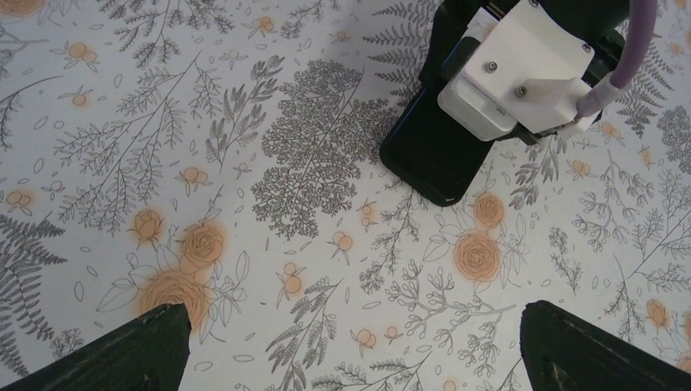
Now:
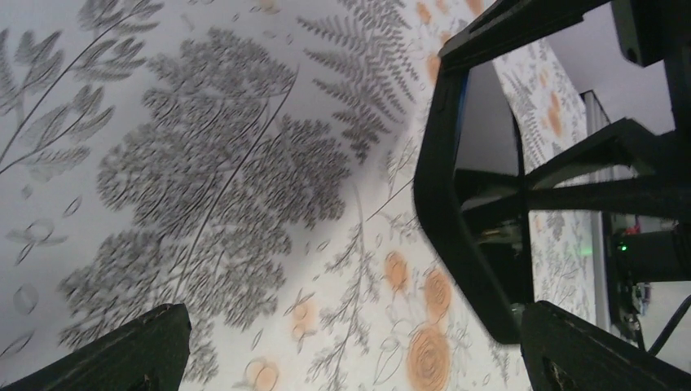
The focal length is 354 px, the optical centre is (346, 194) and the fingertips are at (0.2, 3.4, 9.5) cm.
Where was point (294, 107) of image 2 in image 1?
[361, 93]
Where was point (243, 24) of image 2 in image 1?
[327, 52]
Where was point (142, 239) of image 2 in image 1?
[281, 169]
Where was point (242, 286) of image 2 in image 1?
[331, 193]
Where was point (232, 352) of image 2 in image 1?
[326, 226]
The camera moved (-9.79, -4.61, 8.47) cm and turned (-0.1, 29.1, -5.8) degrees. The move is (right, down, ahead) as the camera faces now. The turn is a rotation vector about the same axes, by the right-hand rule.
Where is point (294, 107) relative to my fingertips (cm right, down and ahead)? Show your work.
Match in image 1: (361, 93)
Lens distortion: small
Corrected for the turn = (361, 93) rotated by (0.1, -29.1, 5.8) degrees = (181, 74)
Disparity in x = 181 - 294 = -113 px
Pixels from centre = 181 - 346 = -165 px
Depth = (focal length × move right - pixels from centre × move ahead) / disparity = (354 × (-9.79) - (-165) × 8.47) / (-113) = (-3465.66 - (-1397.55)) / (-113) = -2068.11 / (-113) = 18.3 cm
Right of the camera = (x - centre x) × depth / focal length = (294 - 346) × 18.3 / 354 = -2.7 cm
Down from the camera = (y - centre y) × depth / focal length = (107 - 194) × 18.3 / 354 = -4.5 cm
Offset = (right, down, depth) - fingertips = (-2.7, -4.5, 18.3) - (0.2, 3.4, 9.5) = (-2.9, -7.9, 8.8) cm
Between the fingers? no
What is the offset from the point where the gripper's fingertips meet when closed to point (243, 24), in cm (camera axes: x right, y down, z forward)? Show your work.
Match in image 1: (327, 52)
Lens distortion: small
Corrected for the turn = (327, 52) rotated by (0.1, -29.1, 5.8) degrees = (142, 16)
Disparity in x = 142 - 243 = -101 px
Pixels from centre = 142 - 346 = -204 px
Depth = (focal length × move right - pixels from centre × move ahead) / disparity = (354 × (-9.79) - (-204) × 8.47) / (-101) = (-3465.66 - (-1727.88)) / (-101) = -1737.78 / (-101) = 17.2 cm
Right of the camera ≈ -5.1 cm
Down from the camera ≈ -8.4 cm
Offset = (right, down, depth) - fingertips = (-5.1, -8.4, 17.2) - (0.2, 3.4, 9.5) = (-5.3, -11.8, 7.7) cm
Between the fingers? no
